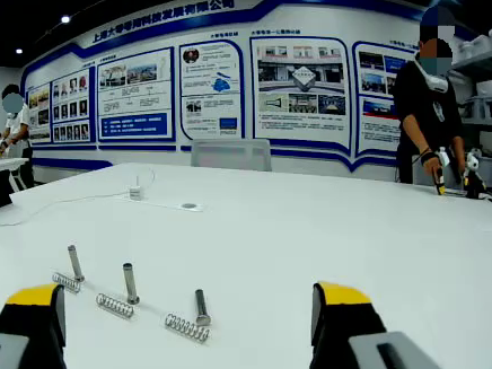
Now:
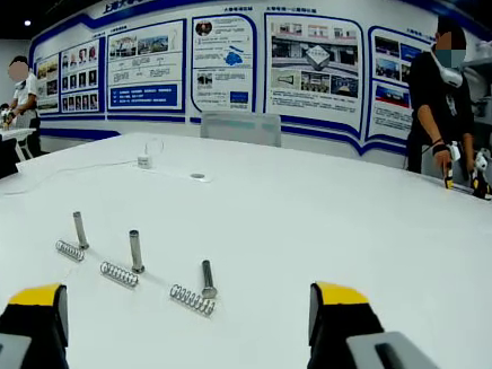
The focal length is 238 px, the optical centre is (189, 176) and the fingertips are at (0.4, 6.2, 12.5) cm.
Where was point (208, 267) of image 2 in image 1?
[201, 296]
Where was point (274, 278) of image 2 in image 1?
[267, 302]
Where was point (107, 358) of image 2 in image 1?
out of view
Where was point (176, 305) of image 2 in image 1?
[171, 333]
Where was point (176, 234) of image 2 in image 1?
[169, 265]
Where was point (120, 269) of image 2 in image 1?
[115, 300]
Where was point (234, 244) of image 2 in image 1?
[226, 271]
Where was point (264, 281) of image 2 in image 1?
[257, 306]
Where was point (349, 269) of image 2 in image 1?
[346, 278]
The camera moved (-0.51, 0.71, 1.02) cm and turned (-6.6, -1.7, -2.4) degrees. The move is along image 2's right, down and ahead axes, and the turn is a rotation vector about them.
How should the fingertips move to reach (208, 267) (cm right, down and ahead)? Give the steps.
Same point in image 1: (201, 296)
Lens distortion: too large to triangulate
Depth by eye ≈ 27.4 cm
Right of the camera ≈ 2.4 cm
Down from the camera ≈ 11.2 cm
Offset = (right, down, depth) − fingertips = (2.4, 11.2, 27.4) − (0.4, 6.2, 12.5) = (2.0, 5.0, 14.9) cm
If I closed now, would that point be between the fingertips? no
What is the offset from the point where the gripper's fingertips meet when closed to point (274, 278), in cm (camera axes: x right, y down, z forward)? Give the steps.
Same point in image 1: (267, 302)
Lens distortion: too large to triangulate
Depth by eye ≈ 26.5 cm
Right of the camera ≈ 10.7 cm
Down from the camera ≈ 12.8 cm
Offset = (right, down, depth) − fingertips = (10.7, 12.8, 26.5) − (0.4, 6.2, 12.5) = (10.3, 6.6, 14.0) cm
If I closed now, would that point be between the fingertips? no
